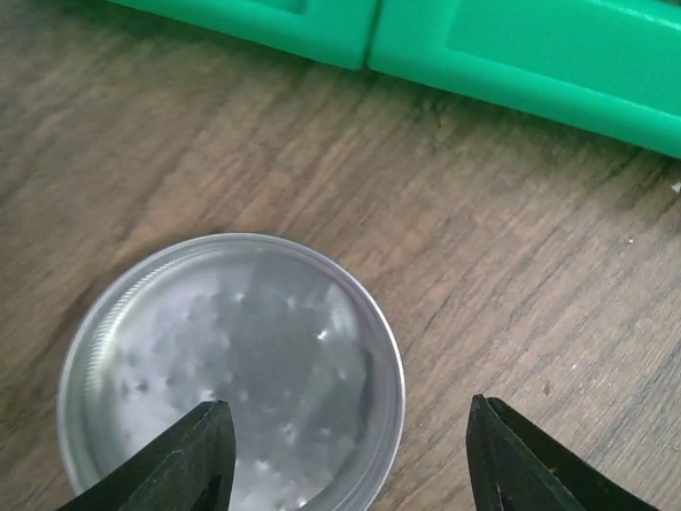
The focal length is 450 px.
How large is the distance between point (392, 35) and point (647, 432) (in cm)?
13.4

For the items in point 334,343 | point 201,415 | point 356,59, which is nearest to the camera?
point 201,415

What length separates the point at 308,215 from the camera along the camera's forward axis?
0.431 ft

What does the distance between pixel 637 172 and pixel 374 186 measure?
0.085m

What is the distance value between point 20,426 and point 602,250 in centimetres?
17.3

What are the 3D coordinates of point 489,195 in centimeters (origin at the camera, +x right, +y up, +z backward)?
(4.5, 1.8, -13.6)

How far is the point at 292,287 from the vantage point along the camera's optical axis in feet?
0.419

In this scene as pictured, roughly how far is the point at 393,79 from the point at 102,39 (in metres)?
0.086

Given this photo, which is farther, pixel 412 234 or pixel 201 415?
pixel 412 234

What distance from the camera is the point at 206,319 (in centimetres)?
12.5

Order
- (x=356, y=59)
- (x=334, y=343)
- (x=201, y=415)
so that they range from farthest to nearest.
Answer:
1. (x=334, y=343)
2. (x=356, y=59)
3. (x=201, y=415)

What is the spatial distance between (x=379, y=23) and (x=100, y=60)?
86 mm

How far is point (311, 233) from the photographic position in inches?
5.17

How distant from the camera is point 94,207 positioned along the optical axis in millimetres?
127

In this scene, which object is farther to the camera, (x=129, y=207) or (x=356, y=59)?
(x=129, y=207)

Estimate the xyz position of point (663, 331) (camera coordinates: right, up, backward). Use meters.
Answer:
(0.100, -0.023, -0.136)

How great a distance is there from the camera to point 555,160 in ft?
0.456

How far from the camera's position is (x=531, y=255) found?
5.32 inches

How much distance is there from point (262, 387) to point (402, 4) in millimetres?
100

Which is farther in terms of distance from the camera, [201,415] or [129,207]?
[129,207]

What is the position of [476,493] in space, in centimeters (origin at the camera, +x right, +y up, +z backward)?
(2.7, -4.7, -8.7)

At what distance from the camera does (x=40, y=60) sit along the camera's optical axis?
0.130 m

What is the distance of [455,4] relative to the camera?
3.71 inches
